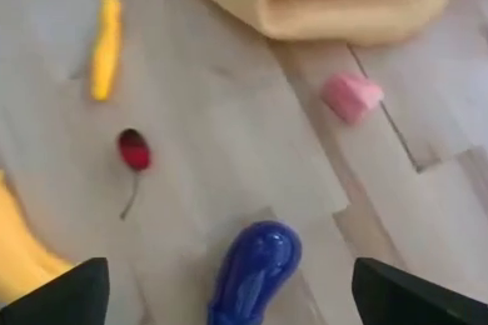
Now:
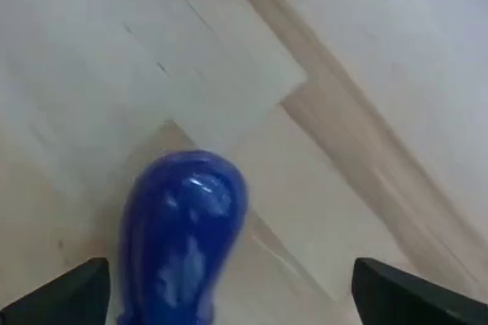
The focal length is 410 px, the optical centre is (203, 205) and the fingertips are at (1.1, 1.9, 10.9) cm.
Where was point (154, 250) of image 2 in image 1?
[244, 267]
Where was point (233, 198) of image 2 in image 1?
[293, 252]
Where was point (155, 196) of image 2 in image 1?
[253, 238]
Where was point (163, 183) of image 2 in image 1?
[259, 233]
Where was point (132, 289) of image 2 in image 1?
[223, 286]
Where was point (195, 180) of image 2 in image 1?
[276, 236]
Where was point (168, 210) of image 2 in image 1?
[257, 248]
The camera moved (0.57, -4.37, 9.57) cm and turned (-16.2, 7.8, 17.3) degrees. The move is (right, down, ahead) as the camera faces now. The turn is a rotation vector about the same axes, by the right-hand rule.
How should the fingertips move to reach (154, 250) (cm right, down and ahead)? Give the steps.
In image 1: (244, 267)
Lens distortion: small
With the camera's turn undone = (244, 267) rotated by (16.2, -7.8, -17.3) degrees = (188, 145)
Parallax in y = 145 - 250 = -105 px
Pixels from centre = 145 - 205 = -60 px
Depth = (focal length * move down - pixels from centre * move ahead) / parallax = (410 * (-4.37) - (-60) * 9.57) / (-105) = (-1791.7 - (-574.2)) / (-105) = -1217.5 / (-105) = 11.6 cm
Right of the camera = (x - centre x) * depth / focal length = (154 - 203) * 11.6 / 410 = -1.4 cm
Down from the camera = (y - centre y) * depth / focal length = (250 - 205) * 11.6 / 410 = 1.3 cm
Offset = (right, down, depth) - fingertips = (-1.4, 1.3, 11.6) - (1.1, 1.9, 10.9) = (-2.5, -0.6, 0.7) cm
Would the fingertips close on that exact spot? maybe
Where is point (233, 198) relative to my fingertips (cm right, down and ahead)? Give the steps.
In image 1: (293, 252)
Lens distortion: small
With the camera's turn undone = (293, 252) rotated by (16.2, -7.8, -17.3) degrees = (230, 116)
Parallax in y = 116 - 198 = -82 px
Pixels from centre = 116 - 205 = -89 px
Depth = (focal length * move down - pixels from centre * move ahead) / parallax = (410 * (-4.37) - (-89) * 9.57) / (-82) = (-1791.7 - (-851.73)) / (-82) = -939.97 / (-82) = 11.5 cm
Right of the camera = (x - centre x) * depth / focal length = (233 - 203) * 11.5 / 410 = 0.8 cm
Down from the camera = (y - centre y) * depth / focal length = (198 - 205) * 11.5 / 410 = -0.2 cm
Offset = (right, down, depth) - fingertips = (0.8, -0.2, 11.5) - (1.1, 1.9, 10.9) = (-0.3, -2.1, 0.6) cm
Would the fingertips close on that exact spot? maybe
